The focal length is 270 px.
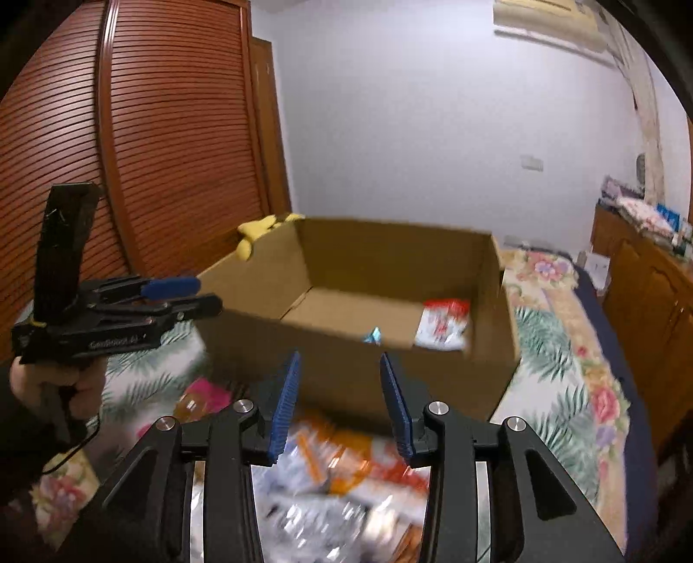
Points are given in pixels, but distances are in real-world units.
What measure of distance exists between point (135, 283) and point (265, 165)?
44.71 inches

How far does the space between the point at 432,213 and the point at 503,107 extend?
1.003 meters

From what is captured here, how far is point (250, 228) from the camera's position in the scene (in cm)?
103.6

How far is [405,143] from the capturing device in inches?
66.75

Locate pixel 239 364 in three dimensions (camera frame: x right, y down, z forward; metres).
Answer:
(-0.105, 0.081, 0.260)

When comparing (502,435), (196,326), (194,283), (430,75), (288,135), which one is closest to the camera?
(502,435)

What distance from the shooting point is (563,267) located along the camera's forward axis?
0.906 m

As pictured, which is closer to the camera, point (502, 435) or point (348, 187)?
point (502, 435)

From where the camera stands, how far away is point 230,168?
3.227 feet

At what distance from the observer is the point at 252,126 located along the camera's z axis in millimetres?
1020

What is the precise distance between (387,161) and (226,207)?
1.312 metres

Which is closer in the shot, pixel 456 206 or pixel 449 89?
pixel 449 89

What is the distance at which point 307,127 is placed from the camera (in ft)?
6.243

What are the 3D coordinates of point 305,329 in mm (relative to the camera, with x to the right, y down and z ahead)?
(-23, 29, 179)

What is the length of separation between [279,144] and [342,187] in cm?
65.4

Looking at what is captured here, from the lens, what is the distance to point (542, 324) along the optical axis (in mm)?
314

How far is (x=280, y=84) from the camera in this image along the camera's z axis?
69.09 inches

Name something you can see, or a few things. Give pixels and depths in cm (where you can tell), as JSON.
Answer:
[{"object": "red-and-white packet", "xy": [444, 325], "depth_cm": 33.1}, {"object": "open cardboard box", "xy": [347, 381], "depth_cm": 19.3}, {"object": "blue foil packet", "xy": [374, 336]}, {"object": "wooden slatted wardrobe", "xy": [130, 152], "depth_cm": 56.3}]
